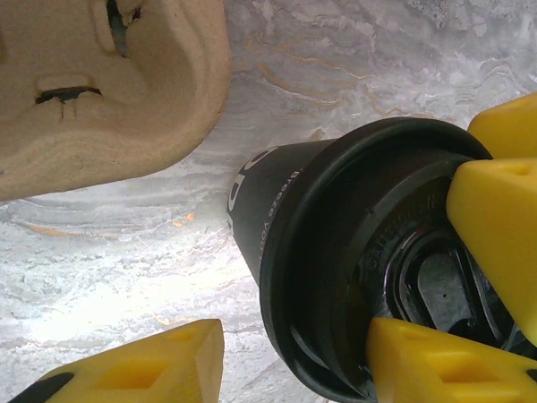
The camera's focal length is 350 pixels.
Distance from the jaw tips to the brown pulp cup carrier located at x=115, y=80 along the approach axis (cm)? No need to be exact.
8
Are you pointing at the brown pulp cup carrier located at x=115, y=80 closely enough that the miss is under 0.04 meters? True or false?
False
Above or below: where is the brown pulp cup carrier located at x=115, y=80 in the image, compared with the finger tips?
Above
